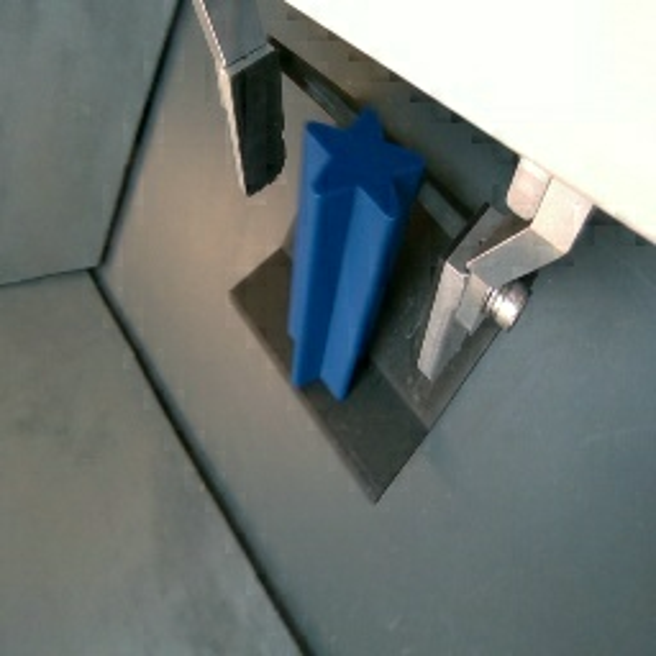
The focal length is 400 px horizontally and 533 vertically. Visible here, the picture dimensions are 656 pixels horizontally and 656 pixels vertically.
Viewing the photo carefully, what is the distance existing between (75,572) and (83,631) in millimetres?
30

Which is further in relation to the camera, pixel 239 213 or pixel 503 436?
pixel 239 213

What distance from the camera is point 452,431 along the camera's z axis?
207 mm

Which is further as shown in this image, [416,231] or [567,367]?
[416,231]

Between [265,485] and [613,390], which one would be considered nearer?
[613,390]

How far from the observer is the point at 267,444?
0.27m

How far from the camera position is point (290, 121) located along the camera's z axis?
244 mm

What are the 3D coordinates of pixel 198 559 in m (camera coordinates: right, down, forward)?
(-0.086, 0.123, 0.279)

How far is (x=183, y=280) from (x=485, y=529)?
9.46 inches

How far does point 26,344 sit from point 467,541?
362 millimetres

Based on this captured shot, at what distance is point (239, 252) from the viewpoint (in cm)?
27.4

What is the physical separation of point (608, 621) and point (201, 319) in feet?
0.89

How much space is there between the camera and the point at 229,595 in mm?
271

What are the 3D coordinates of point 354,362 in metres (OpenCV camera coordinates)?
(0.016, 0.012, 0.183)

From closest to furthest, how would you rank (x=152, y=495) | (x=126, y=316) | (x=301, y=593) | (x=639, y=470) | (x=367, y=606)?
1. (x=639, y=470)
2. (x=367, y=606)
3. (x=301, y=593)
4. (x=152, y=495)
5. (x=126, y=316)

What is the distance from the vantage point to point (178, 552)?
28.1 cm

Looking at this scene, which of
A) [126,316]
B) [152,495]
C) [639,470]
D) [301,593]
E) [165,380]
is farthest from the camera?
[126,316]

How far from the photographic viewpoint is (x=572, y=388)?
177mm

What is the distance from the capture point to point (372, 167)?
0.439ft

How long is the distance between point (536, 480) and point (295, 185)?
17.7 cm

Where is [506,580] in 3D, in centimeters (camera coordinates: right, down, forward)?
(9.3, 9.5, 19.8)

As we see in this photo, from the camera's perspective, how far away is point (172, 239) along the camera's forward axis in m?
0.31

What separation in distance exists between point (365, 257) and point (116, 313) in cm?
29.3
